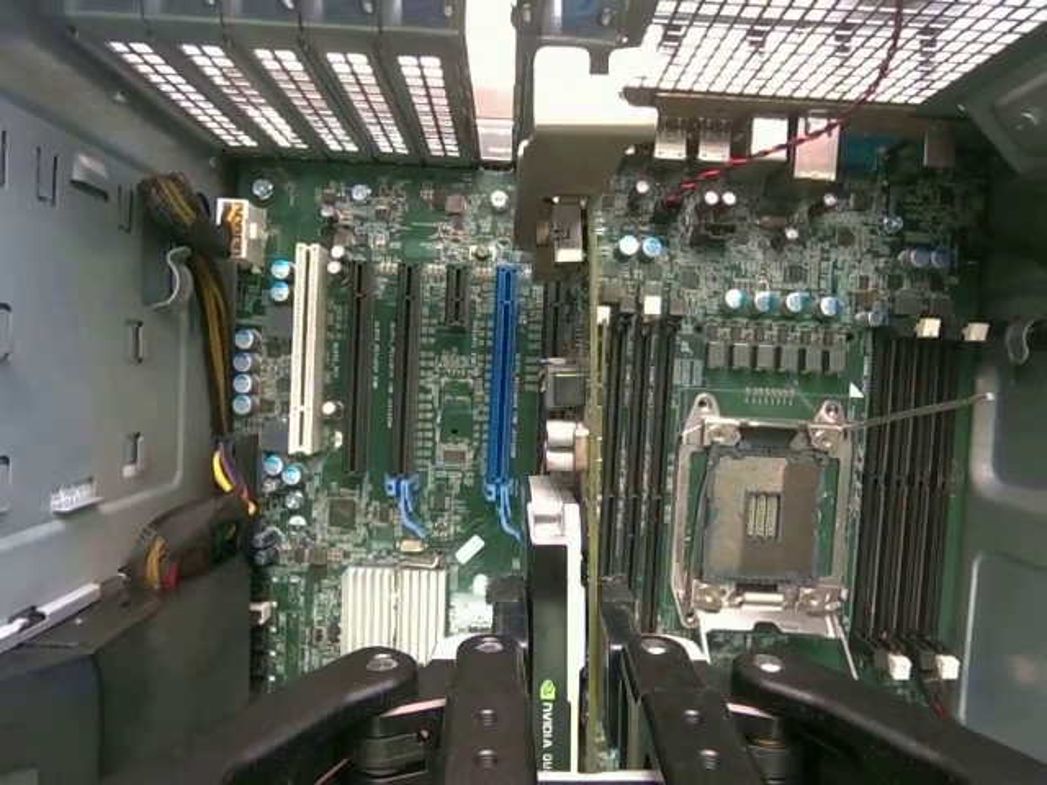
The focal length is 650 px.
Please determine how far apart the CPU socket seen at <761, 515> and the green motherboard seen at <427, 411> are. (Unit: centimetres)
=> ~15.2cm.
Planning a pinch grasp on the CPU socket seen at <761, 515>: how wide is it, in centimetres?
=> ~7.7cm.
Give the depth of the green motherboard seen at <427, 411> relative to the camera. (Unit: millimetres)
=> ~277mm.
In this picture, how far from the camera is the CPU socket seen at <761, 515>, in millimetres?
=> ~280mm.
